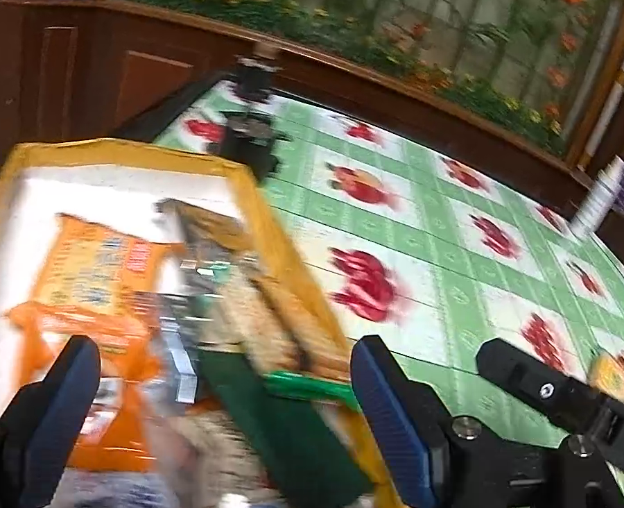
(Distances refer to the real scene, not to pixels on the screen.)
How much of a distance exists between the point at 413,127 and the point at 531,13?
25.14 inches

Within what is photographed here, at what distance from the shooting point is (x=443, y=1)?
118.7cm

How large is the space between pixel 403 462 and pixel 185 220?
22.8 centimetres

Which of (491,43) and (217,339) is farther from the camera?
(491,43)

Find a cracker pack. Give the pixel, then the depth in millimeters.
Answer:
[263, 323], 211 millimeters

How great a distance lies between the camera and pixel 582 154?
139.5 cm

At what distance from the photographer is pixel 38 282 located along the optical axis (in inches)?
7.73

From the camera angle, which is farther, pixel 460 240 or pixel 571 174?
pixel 571 174

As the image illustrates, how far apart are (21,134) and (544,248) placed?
5.112 feet

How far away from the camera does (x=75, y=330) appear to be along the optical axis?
0.588 feet

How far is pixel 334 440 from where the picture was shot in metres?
0.18

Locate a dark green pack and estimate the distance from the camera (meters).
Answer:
(277, 441), 0.163 meters

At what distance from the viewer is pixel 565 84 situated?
1.32 metres

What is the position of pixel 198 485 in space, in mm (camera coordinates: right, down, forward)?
(-41, 93, 148)

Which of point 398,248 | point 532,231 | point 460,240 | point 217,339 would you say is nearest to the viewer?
point 217,339

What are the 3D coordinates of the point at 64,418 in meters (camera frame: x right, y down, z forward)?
(-0.052, 0.038, 0.078)

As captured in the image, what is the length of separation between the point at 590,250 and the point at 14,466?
872mm

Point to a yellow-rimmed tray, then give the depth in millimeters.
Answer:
[9, 206], 232 millimeters

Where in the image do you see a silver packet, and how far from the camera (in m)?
(202, 227), 0.279 m

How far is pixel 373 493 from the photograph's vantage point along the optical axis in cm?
16.3

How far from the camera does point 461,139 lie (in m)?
1.37

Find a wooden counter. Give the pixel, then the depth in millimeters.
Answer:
[64, 65], 1155 millimeters
